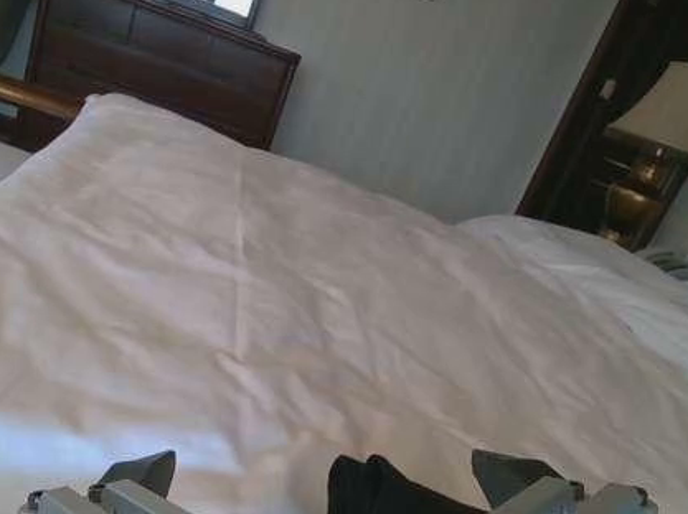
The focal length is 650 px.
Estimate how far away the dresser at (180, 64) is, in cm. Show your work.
Physical span ≈ 113.3 cm
Opposite edges: (36, 22), (286, 95)
Span in the image = √((286 − 36)² + (95 − 22)²) = 260 px
Depth = focal length × physical span / span in the image = 650 × 113.3 / 260 = 283.2 cm
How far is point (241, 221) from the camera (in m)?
0.893
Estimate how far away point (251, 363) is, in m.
0.515
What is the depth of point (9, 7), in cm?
281.5
